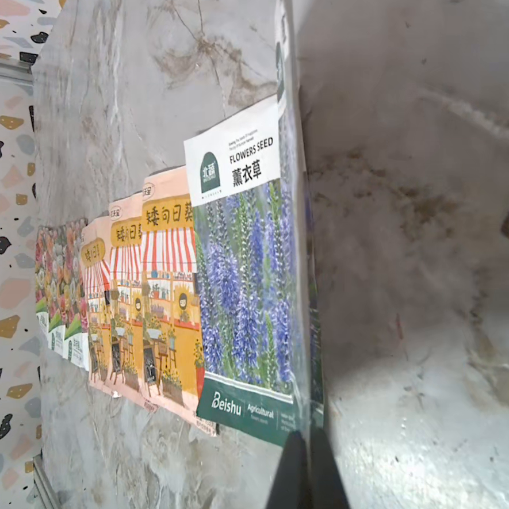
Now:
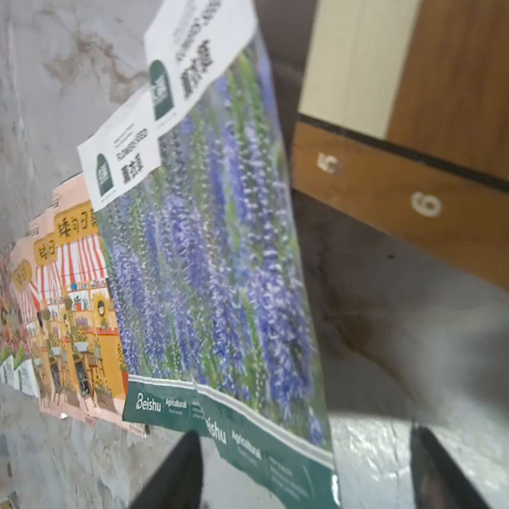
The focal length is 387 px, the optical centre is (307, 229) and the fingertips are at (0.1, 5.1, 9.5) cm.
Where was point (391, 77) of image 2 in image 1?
out of view
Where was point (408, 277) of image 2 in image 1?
out of view
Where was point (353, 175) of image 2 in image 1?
out of view
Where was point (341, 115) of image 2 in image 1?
out of view
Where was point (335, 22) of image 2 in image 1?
out of view
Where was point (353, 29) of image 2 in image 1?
out of view
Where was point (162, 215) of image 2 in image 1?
[277, 225]
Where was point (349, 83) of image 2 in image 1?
out of view
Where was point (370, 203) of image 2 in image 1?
out of view
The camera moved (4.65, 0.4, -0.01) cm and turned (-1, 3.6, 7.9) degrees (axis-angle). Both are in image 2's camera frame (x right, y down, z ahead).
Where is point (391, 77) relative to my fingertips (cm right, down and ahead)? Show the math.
Same point in image 1: out of view, so can't triangulate
Estimated depth ≈ 7.7 cm
Right of the camera ≈ 1.7 cm
Down from the camera ≈ -2.8 cm
Offset = (right, down, depth) - fingertips = (1.7, -2.8, 7.7) - (0.1, 5.1, 9.5) = (1.6, -7.9, -1.8) cm
If I closed now, would that point be between the fingertips? no
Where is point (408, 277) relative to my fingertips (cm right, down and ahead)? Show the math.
Same point in image 1: out of view, so can't triangulate
Estimated depth ≈ 11.1 cm
Right of the camera = (x - centre x) * depth / focal length = (408 - 307) * 11.1 / 387 = 2.9 cm
Down from the camera = (y - centre y) * depth / focal length = (277 - 229) * 11.1 / 387 = 1.4 cm
Offset = (right, down, depth) - fingertips = (2.9, 1.4, 11.1) - (0.1, 5.1, 9.5) = (2.8, -3.7, 1.6) cm
If I closed now, would that point be between the fingertips? no
